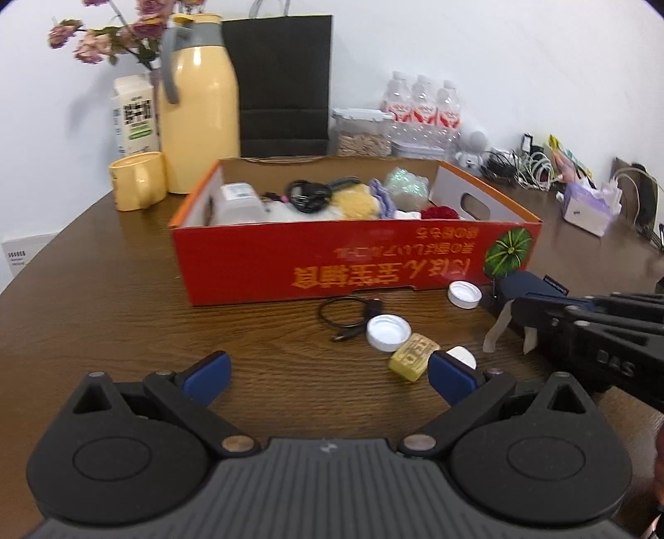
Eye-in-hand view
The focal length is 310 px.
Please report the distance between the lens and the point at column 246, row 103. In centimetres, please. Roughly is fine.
around 52 centimetres
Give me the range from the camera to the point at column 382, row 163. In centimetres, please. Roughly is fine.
around 42 centimetres
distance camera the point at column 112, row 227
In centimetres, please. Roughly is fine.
around 37 centimetres
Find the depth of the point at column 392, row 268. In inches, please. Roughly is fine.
around 10 inches
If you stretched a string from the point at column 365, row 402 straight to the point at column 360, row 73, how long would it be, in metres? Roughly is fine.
around 0.69 metres
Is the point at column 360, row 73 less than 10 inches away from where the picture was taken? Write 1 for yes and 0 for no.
0
